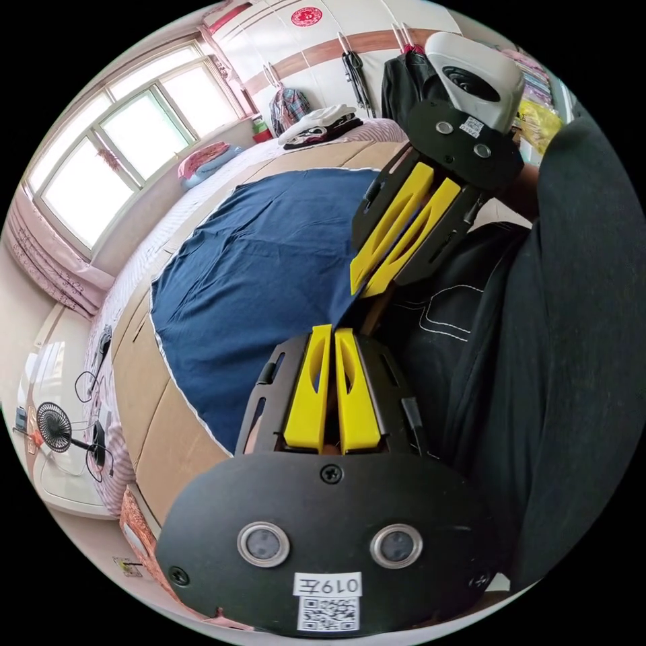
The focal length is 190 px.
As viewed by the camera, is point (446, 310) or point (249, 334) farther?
point (249, 334)

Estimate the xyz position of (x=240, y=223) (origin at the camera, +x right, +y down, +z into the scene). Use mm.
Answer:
(-271, -332, 513)

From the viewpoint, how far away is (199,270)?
479 mm

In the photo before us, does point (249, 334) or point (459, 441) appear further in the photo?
point (249, 334)

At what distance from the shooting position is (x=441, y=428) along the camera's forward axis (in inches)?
5.73

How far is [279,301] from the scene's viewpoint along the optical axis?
1.056 feet

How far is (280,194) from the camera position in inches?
20.39

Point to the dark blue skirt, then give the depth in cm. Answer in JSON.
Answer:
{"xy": [256, 269], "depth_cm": 38.1}

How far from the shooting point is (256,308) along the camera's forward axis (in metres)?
0.333

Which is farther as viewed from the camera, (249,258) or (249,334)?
(249,258)

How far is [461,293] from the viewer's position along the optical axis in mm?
187

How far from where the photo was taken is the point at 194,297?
42.2cm

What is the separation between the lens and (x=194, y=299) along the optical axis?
16.54 inches

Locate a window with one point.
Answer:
[114, 161]

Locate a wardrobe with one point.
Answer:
[323,40]

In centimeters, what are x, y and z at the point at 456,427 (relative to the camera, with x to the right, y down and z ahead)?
(11.1, 8.5, 12.5)

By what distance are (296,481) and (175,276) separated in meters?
0.764

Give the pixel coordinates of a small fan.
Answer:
(56, 431)

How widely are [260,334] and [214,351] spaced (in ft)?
0.352

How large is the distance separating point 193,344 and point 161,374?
6.03 inches

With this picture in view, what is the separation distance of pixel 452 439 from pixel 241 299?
39.3 cm
